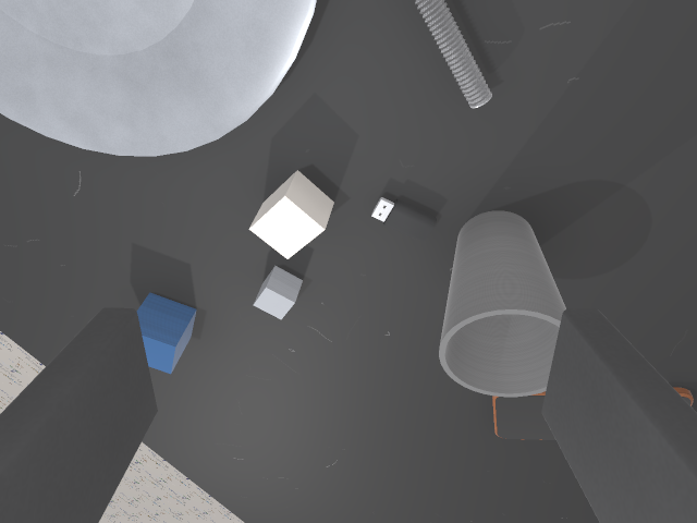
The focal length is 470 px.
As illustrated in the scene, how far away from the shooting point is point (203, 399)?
0.484 meters

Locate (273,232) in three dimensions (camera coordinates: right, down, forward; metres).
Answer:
(-0.045, -0.017, 0.285)

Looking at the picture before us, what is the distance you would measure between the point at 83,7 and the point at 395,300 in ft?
0.837

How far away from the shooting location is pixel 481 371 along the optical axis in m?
0.257

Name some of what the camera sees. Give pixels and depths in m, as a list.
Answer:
- cube (164,330): 0.367 m
- block (292,216): 0.275 m
- bolt (455,51): 0.215 m
- cup (500,286): 0.224 m

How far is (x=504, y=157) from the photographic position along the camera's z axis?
0.261 metres

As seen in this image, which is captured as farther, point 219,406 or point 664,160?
point 219,406

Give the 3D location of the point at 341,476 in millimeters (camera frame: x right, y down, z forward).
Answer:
(-8, 249, 546)

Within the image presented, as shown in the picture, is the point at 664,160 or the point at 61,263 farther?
the point at 61,263

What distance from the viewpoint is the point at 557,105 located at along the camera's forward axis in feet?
0.782

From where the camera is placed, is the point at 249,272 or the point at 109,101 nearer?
the point at 109,101

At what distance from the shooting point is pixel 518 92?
237mm

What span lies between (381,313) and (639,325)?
7.00 inches

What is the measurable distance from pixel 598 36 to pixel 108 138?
26.6cm

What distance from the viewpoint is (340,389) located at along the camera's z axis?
43.2cm

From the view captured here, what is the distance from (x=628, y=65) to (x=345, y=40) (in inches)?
5.31

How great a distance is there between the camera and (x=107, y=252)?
1.193 feet

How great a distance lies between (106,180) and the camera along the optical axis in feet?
1.043
